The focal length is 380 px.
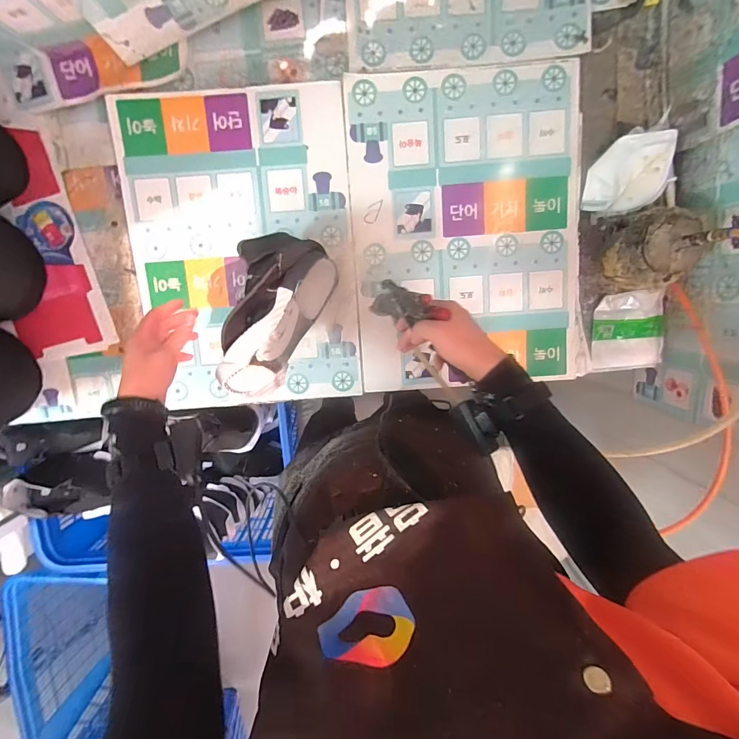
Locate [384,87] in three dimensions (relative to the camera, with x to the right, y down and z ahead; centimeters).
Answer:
(2.5, -47.1, 63.3)

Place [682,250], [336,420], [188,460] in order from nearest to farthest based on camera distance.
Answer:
[188,460] < [682,250] < [336,420]

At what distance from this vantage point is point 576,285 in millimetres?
683

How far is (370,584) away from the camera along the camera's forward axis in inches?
12.98

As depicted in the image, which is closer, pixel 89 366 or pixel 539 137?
pixel 539 137

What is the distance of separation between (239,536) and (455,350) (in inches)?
42.85

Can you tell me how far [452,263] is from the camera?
67.9cm

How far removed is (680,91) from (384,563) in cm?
84.2

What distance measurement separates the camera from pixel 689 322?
63.5 centimetres

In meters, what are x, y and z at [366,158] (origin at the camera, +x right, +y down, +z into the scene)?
(-0.005, -0.362, 0.651)

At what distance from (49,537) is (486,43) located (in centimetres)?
172.6

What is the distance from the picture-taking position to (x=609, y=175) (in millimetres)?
614

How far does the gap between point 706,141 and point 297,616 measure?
860mm

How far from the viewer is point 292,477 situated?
695 mm

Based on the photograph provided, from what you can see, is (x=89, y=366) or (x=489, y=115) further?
(x=89, y=366)

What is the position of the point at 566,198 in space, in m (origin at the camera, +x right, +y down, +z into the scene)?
(0.342, -0.298, 0.659)

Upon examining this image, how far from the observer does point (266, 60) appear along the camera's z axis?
0.640 m

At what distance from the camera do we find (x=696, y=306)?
639 mm

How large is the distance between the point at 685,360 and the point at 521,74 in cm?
56.2

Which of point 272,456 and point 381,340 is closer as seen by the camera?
point 381,340

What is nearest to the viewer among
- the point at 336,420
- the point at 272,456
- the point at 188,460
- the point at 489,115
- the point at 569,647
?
the point at 569,647

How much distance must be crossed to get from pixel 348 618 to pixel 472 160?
27.03 inches

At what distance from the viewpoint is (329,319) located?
69.1cm
